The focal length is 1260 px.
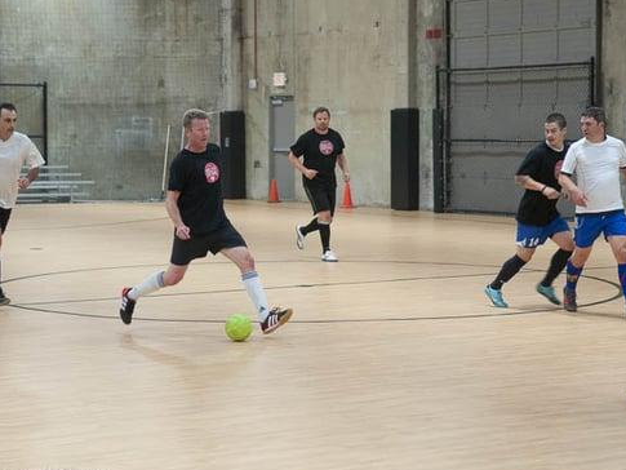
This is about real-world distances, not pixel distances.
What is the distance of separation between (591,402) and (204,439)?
274 centimetres

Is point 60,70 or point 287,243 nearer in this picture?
point 287,243

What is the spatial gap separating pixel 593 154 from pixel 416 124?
17.2 metres

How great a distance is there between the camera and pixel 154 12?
34974mm

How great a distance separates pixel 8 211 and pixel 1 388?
490 cm

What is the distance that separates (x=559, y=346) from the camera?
10841 mm

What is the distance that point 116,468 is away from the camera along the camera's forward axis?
672 cm

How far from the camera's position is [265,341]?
442 inches

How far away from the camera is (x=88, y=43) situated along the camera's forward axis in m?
34.5

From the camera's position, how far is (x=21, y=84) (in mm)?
33924

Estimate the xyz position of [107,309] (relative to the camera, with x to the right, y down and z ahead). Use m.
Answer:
(-2.18, 0.79, 13.42)

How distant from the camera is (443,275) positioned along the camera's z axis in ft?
53.7

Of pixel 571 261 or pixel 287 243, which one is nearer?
pixel 571 261

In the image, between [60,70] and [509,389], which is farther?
[60,70]

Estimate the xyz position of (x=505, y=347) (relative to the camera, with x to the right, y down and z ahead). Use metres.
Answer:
(1.64, 0.96, 10.80)

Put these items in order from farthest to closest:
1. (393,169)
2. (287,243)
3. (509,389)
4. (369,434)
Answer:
(393,169), (287,243), (509,389), (369,434)

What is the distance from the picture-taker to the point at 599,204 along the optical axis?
12584 millimetres

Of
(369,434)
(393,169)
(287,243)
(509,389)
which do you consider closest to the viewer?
(369,434)

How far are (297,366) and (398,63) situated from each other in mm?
20642

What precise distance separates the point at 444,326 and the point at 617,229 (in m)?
2.03

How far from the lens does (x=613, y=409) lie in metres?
8.26

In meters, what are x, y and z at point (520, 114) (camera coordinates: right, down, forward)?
(4.48, -2.60, 27.23)

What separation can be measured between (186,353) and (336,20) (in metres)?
22.2
